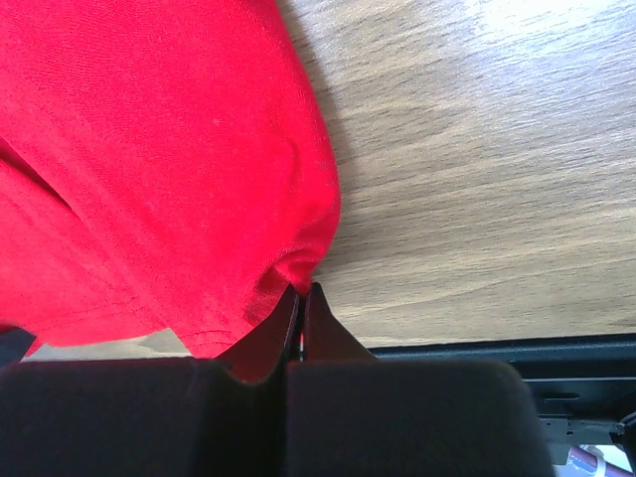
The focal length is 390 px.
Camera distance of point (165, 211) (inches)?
Roughly 6 inches.
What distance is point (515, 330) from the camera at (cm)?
17 centimeters, roughly.
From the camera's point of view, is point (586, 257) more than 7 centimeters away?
yes
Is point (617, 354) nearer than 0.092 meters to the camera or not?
no
